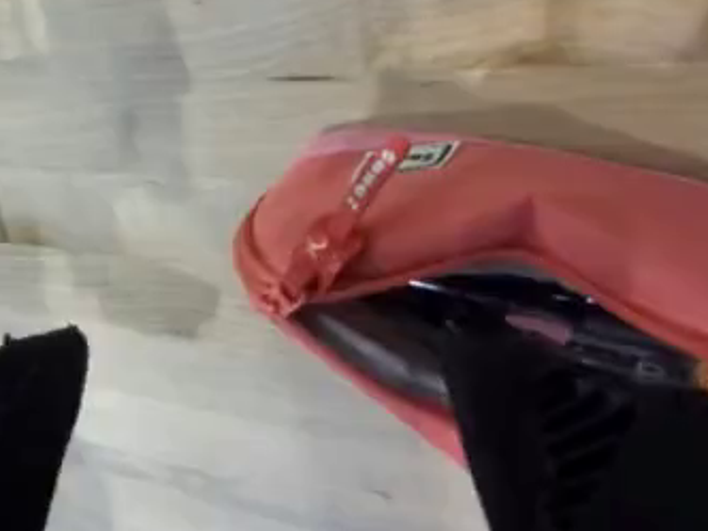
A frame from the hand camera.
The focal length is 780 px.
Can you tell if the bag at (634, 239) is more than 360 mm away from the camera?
Nope
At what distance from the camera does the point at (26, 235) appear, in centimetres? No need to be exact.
Roughly 44 cm
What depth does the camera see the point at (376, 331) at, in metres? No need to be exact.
Roughly 0.27 m
